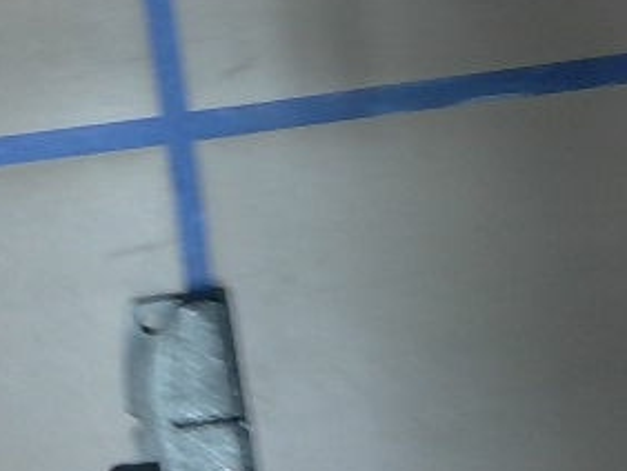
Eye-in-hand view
Depth to pixel (x=45, y=138), please. No need to be exact. ~35 centimetres
From where this photo was taken, how far away is pixel (x=599, y=294)? No need to be exact. ~37 centimetres
What's the depth of pixel (x=283, y=372) in this frame? No need to be exact. ~37 centimetres
In three-dimensional space, how far apart are pixel (x=488, y=92) and pixel (x=45, y=138)? No need to be exact. ~15 centimetres
What distance is there between pixel (x=283, y=372) and pixel (x=428, y=296)? No need to be exact. ~6 centimetres
Camera-to-pixel (x=512, y=116) range? No need to be exact. ~35 centimetres
What distance is there between pixel (x=270, y=356) and pixel (x=512, y=116)? No need to be exact. ~12 centimetres
